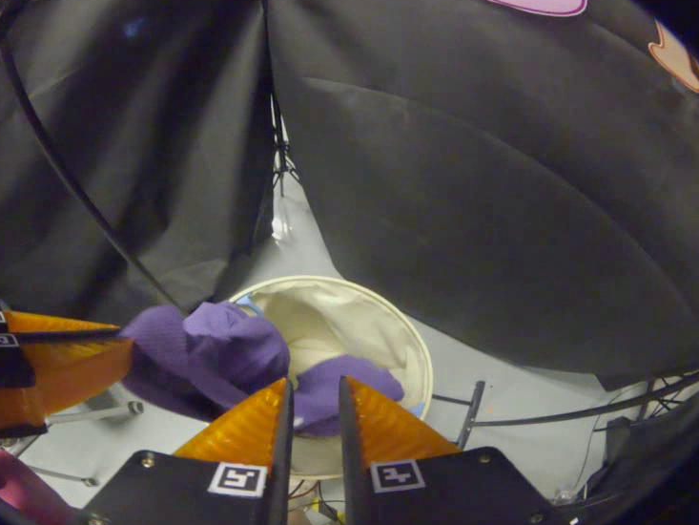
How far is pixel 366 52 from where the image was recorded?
40.2 centimetres

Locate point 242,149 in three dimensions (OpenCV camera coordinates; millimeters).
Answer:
(-221, -275, 579)

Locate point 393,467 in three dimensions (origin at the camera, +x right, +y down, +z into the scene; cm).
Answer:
(1.6, 6.9, 7.2)

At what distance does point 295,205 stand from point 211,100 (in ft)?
1.325

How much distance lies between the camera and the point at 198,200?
62.8cm

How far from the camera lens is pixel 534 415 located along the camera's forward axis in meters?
0.537

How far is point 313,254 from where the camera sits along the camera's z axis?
2.636 feet

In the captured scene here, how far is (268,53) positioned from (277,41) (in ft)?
0.156

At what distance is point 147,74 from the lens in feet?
1.226

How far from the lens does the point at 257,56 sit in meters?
0.467

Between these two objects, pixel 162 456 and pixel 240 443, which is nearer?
pixel 162 456

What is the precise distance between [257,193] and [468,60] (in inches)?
22.36

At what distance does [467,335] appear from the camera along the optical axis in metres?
0.650

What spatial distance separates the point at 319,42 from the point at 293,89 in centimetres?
12.7

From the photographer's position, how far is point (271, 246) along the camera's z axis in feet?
2.644

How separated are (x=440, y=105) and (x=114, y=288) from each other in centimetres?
91.2

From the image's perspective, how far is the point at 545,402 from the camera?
1.814ft

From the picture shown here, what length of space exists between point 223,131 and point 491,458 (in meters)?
0.675

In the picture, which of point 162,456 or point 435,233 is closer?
point 162,456

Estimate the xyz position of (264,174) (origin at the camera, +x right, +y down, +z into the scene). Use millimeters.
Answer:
(-200, -242, 684)

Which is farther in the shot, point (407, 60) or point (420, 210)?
point (420, 210)

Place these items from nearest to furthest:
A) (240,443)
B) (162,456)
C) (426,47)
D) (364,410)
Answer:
(162,456), (240,443), (364,410), (426,47)

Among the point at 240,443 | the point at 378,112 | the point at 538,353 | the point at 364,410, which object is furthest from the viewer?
the point at 538,353
